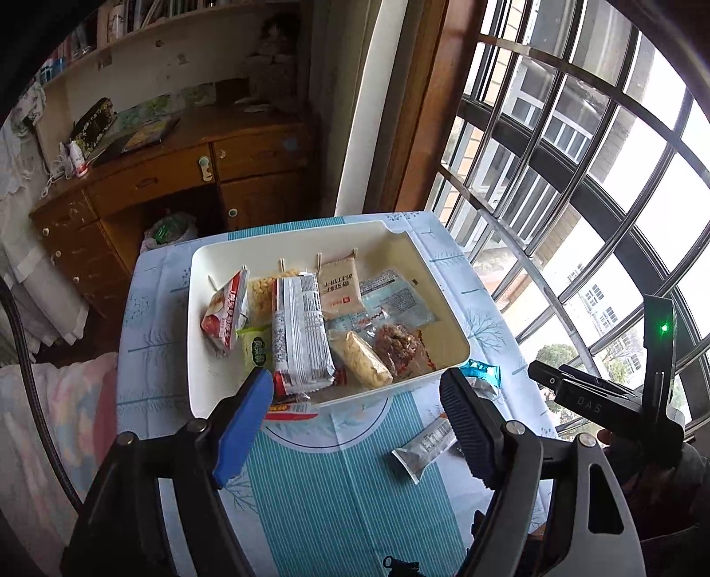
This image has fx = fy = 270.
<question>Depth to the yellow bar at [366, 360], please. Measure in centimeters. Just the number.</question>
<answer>28.6</answer>
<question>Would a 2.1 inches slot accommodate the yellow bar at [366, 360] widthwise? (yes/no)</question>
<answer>Yes</answer>
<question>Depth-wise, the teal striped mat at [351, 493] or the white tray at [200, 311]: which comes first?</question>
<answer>teal striped mat</answer>
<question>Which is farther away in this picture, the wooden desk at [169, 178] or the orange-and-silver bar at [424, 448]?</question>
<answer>wooden desk</answer>
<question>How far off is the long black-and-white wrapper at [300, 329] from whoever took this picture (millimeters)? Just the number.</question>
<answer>284</answer>
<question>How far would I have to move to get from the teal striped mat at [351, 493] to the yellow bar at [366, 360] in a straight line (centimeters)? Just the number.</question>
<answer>16.5</answer>
